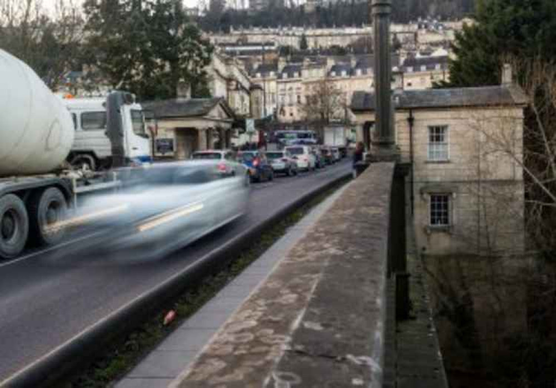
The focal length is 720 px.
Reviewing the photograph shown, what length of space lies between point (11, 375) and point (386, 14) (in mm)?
8810

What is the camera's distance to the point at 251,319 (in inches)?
73.5

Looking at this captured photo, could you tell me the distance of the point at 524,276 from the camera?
29.5 meters

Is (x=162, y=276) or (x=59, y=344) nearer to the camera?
(x=59, y=344)

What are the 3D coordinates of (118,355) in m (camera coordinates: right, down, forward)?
(-1.55, 1.58, 7.02)

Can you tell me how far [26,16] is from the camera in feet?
109

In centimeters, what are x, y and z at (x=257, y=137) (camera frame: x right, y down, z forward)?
(-230, -619, 7925)

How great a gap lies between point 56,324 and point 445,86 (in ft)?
156

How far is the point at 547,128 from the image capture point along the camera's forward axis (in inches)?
1293

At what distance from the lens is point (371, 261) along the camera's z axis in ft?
8.52

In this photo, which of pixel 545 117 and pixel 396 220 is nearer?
pixel 396 220

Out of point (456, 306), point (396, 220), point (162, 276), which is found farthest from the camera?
point (456, 306)

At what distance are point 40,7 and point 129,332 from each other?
101 ft

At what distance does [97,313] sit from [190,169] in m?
5.71

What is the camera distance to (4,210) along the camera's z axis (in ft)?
43.2

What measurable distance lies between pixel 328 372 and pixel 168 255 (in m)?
11.7

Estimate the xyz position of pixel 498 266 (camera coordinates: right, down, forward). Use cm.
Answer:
(1048, 346, 3419)

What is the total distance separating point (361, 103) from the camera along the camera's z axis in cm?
4459

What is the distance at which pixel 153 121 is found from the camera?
111 ft

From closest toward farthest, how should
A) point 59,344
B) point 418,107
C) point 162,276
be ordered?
1. point 59,344
2. point 162,276
3. point 418,107

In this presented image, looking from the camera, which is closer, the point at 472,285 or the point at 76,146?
the point at 76,146

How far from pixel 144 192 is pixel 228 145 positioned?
4304 centimetres

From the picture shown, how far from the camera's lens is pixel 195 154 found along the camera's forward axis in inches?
1369
